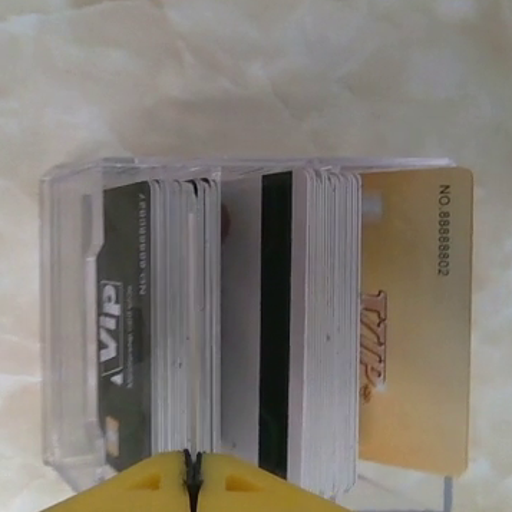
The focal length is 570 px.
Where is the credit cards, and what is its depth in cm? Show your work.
Position in the image: (307, 323)
Edge pixels: (226, 330), (357, 333)
Apparent size = √((357 - 226)² + (333 - 330)²) = 131 px
True size ≈ 3.5 cm
Depth = focal length × true size / apparent size = 570 × 3.5 / 131 = 15.2 cm
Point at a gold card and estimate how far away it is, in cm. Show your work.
Position in the image: (415, 323)
Edge pixels: (414, 469), (417, 169)
Apparent size = √((417 - 414)² + (469 - 169)²) = 300 px
True size ≈ 8.4 cm
Depth = focal length × true size / apparent size = 570 × 8.4 / 300 = 16.0 cm
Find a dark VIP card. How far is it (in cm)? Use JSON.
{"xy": [122, 323], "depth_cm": 16.1}
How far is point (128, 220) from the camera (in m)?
0.158
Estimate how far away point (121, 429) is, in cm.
16.3
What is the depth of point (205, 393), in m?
0.145
